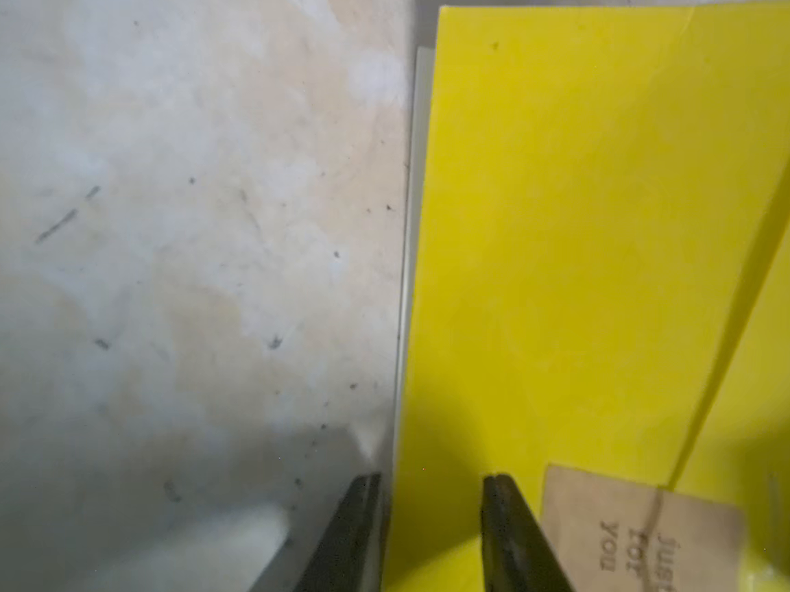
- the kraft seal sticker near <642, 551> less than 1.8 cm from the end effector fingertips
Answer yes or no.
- No.
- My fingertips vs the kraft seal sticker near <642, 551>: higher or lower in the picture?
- Higher.
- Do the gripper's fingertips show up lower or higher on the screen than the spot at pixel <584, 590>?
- Higher.
